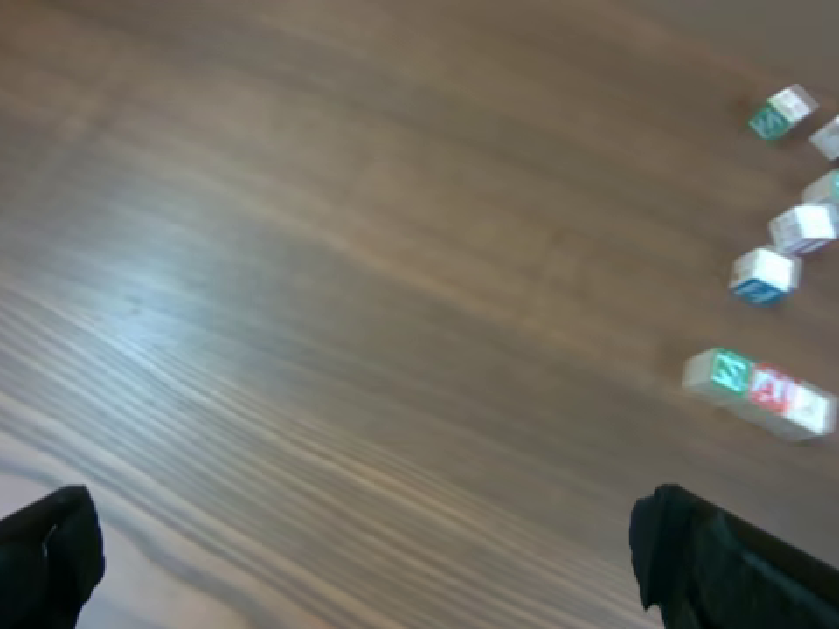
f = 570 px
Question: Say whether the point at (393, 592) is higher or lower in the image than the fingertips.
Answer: lower

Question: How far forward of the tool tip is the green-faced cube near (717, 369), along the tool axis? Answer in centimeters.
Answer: 27.7

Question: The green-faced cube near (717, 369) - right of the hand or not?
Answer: yes

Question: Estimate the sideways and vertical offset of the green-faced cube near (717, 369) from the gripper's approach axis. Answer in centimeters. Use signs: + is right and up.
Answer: 24.5, -14.1

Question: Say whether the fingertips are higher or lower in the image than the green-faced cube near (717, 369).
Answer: lower

